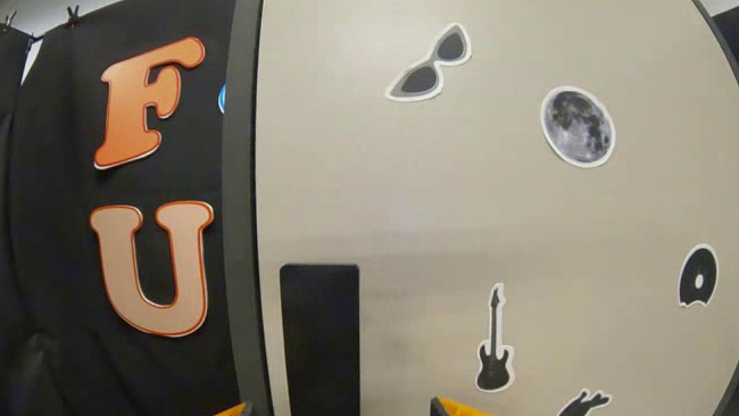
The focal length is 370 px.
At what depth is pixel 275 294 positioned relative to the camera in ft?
0.54

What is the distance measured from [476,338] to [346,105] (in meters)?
0.14

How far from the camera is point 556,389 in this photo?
15.7cm

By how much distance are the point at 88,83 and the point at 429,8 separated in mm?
643

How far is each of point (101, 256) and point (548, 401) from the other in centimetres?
65.6

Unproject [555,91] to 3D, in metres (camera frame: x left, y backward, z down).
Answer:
(-0.096, -0.162, -0.070)

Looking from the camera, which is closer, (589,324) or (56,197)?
(589,324)

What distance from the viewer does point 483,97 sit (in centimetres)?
16.4

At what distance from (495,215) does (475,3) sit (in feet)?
0.43

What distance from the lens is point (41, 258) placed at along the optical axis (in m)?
0.48

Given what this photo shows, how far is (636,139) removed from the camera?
161 mm

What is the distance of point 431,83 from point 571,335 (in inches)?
6.29

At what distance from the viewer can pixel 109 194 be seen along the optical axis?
50.1 cm

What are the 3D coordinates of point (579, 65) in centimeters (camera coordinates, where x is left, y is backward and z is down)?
(-11.6, -16.2, -9.1)

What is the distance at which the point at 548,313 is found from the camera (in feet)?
0.52

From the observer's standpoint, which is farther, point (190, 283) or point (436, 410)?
point (190, 283)

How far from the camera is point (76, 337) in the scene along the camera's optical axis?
494 mm

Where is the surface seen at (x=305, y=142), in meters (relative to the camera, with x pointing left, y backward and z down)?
(0.030, -0.166, -0.035)

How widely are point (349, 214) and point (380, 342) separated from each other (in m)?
0.07

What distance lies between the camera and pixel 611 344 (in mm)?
156

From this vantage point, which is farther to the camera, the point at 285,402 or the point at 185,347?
the point at 185,347
